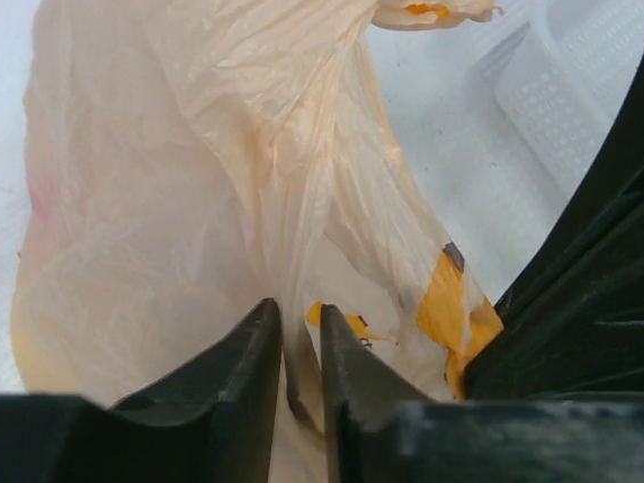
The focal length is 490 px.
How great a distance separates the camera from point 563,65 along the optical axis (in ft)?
1.13

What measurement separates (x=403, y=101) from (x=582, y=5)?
22.7cm

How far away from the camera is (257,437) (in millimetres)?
94

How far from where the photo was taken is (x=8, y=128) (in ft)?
1.04

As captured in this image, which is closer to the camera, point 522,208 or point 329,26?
point 329,26

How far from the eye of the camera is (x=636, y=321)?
0.12 metres

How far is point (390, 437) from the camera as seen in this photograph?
1.30 inches

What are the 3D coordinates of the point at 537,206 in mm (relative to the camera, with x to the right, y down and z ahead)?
(195, -31, 444)

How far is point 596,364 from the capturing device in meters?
0.12

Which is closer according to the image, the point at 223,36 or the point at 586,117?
the point at 223,36

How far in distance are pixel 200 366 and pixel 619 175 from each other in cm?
10.5

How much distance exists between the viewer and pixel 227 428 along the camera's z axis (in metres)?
0.07

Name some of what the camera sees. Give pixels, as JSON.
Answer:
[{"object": "bag", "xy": [179, 184]}]

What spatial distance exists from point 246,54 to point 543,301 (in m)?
0.11

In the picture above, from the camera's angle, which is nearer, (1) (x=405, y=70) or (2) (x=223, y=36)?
(2) (x=223, y=36)

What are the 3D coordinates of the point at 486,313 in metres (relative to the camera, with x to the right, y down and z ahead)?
(0.042, 0.018, 0.124)

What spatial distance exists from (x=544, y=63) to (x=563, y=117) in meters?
0.05

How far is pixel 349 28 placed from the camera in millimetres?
144
